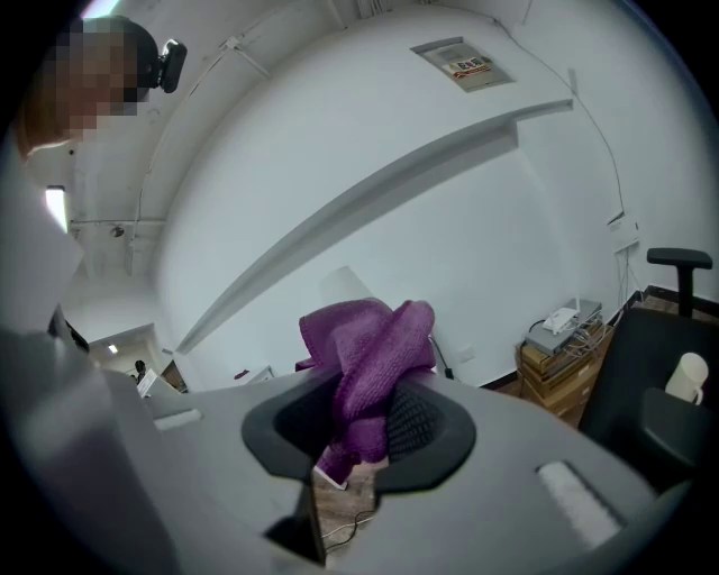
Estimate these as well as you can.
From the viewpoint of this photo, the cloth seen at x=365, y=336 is 10 cm away.
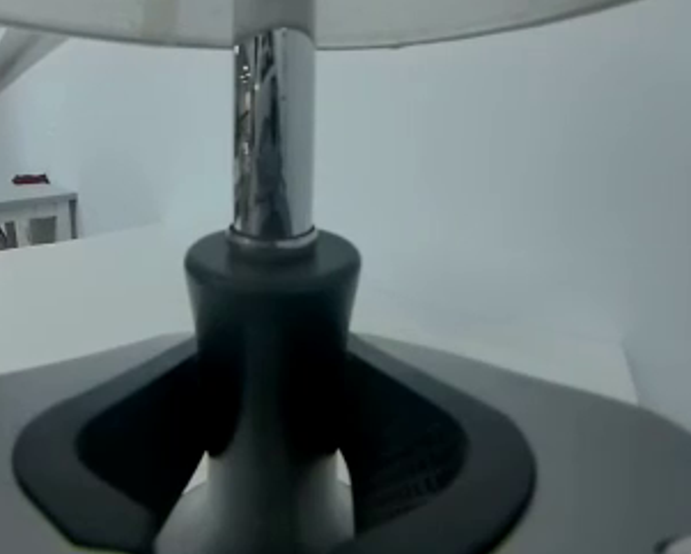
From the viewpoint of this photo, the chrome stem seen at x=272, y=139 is 7 cm away.
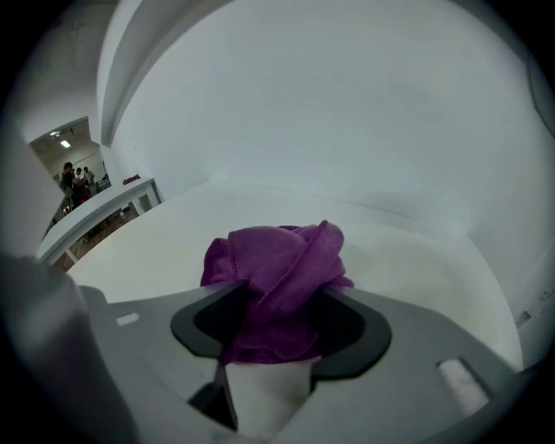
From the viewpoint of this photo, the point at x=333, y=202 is 26 cm away.
